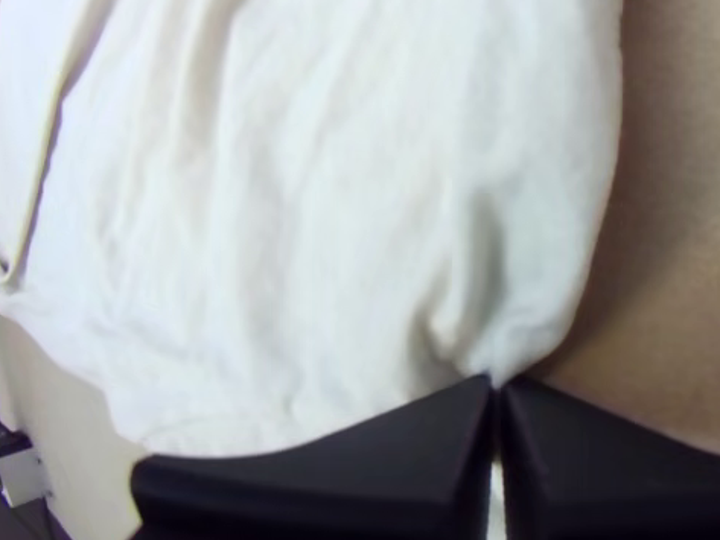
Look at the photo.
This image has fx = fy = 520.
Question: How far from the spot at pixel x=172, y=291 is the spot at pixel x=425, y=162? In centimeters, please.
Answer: Just about 11.4 centimeters.

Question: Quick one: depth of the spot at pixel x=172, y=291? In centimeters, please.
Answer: Looks like 18.4 centimeters.

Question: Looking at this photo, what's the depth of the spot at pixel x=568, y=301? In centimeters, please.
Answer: 9.4 centimeters, roughly.

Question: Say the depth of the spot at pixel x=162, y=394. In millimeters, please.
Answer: I'd say 201 millimeters.

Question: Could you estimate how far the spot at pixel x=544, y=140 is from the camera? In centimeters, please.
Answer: I'd say 9.0 centimeters.

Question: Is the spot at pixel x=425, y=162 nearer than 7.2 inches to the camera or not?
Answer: yes

